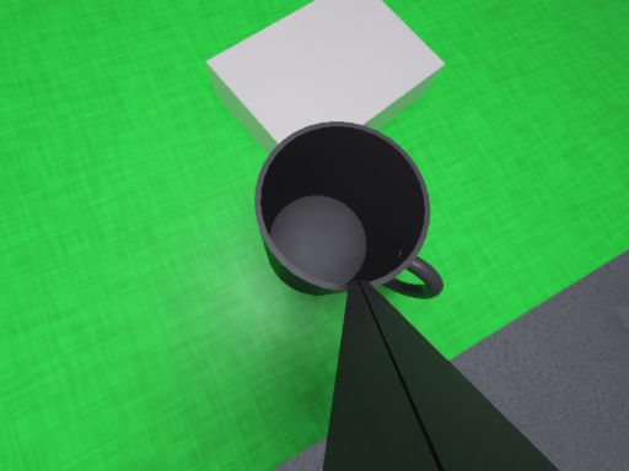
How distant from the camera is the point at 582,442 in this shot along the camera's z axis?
3.677 feet

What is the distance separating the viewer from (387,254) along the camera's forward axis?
18.2 centimetres

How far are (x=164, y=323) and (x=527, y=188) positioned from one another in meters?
0.357

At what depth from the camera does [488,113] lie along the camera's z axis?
11.79 inches

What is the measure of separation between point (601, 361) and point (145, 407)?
1.735m

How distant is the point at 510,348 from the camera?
117.2cm

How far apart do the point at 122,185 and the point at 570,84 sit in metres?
0.483

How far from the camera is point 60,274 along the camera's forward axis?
21.6 centimetres

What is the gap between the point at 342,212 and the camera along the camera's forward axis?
250 millimetres

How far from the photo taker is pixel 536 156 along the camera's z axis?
0.294 m

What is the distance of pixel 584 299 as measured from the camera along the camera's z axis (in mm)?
1263

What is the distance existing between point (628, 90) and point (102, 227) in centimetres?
57.6

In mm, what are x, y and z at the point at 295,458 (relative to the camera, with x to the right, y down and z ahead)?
(-67, 787, 992)

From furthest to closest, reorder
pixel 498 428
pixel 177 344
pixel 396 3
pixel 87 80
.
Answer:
pixel 396 3, pixel 87 80, pixel 177 344, pixel 498 428

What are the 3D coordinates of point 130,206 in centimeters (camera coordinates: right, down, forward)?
(-15.3, -2.4, 23.4)

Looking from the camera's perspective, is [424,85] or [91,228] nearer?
[91,228]

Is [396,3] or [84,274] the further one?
[396,3]

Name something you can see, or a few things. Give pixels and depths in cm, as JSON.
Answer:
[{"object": "box", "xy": [323, 70], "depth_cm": 23.9}, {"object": "mug", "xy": [344, 211], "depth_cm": 25.1}]
